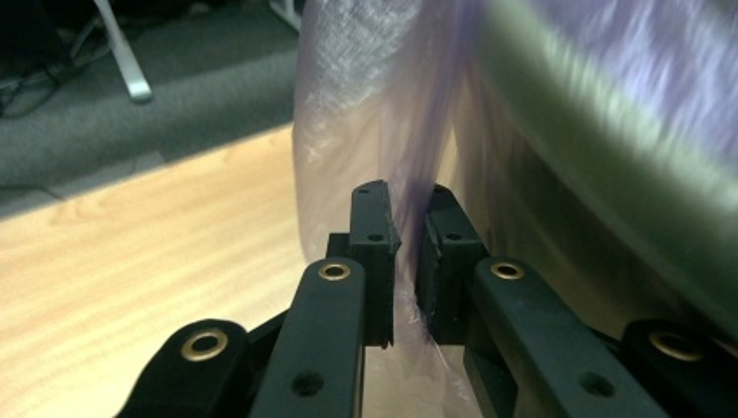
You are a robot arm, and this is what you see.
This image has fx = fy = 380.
What's the z-distance of pixel (157,84) from the camera (cm)? Just the number.
Answer: 141
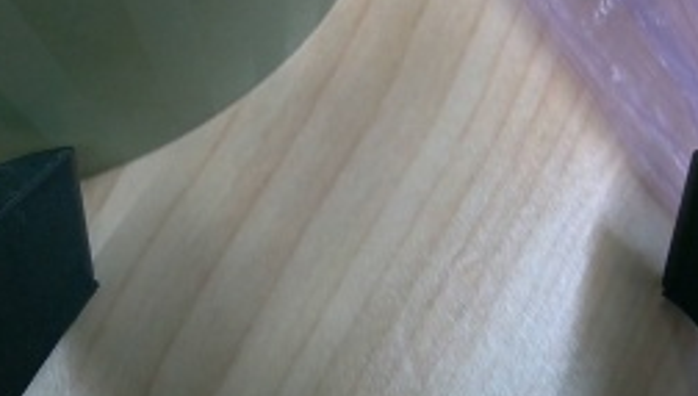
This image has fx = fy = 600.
What's the z-distance of pixel (23,330) from the camera (cm)? Just the number.
Answer: 7
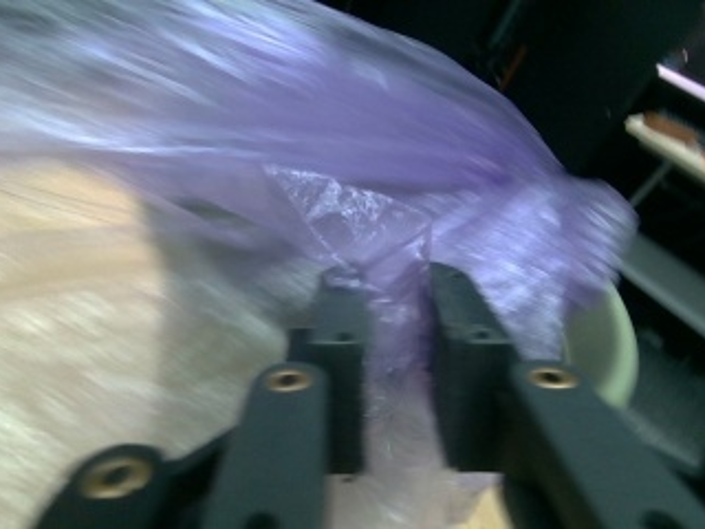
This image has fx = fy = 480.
What's the z-distance of pixel (644,36) from the camera (cm)? Just the number.
Answer: 134
